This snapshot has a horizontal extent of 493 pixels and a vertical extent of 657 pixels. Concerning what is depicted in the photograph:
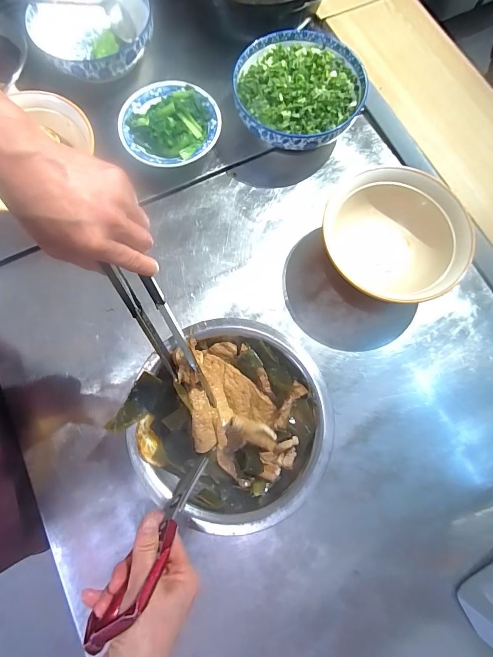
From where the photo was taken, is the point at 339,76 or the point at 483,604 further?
the point at 339,76

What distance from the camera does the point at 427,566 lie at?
0.462m

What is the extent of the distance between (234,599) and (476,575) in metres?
0.316

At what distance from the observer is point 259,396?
468 millimetres

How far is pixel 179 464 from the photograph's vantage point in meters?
0.431

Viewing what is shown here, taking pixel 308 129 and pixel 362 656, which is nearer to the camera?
pixel 362 656

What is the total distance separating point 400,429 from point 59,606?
52.63 inches

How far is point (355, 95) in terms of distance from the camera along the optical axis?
55.9cm

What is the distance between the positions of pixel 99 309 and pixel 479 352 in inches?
23.48

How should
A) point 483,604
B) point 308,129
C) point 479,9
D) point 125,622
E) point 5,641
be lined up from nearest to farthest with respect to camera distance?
point 125,622 → point 483,604 → point 308,129 → point 5,641 → point 479,9

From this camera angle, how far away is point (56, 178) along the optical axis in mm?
242

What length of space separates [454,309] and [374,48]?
513mm

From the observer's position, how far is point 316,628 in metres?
0.438

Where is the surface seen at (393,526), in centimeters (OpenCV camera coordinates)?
(20.0, 27.3, 47.1)

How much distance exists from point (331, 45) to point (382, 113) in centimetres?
14.3

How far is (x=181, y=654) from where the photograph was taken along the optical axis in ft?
1.359

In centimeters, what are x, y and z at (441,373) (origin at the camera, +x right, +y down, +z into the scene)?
(29.3, 6.8, 51.7)

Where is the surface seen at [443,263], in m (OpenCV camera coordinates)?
(0.305, -0.102, 0.529)

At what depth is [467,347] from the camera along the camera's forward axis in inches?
20.74

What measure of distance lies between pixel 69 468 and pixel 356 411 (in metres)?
0.426

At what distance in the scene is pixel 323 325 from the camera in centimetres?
52.9

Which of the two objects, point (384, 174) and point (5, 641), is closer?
point (384, 174)

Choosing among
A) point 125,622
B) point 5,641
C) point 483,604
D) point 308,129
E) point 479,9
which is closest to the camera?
point 125,622
